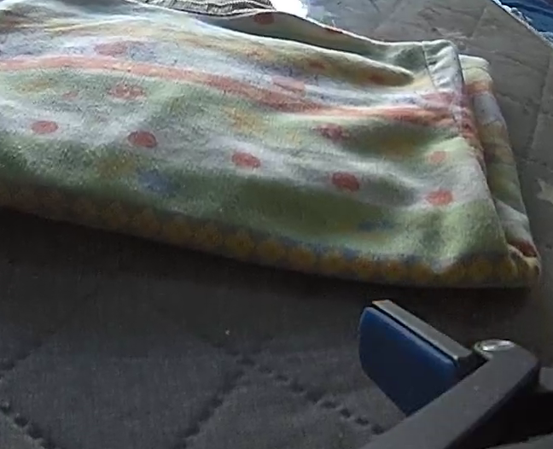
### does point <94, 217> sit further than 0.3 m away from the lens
No

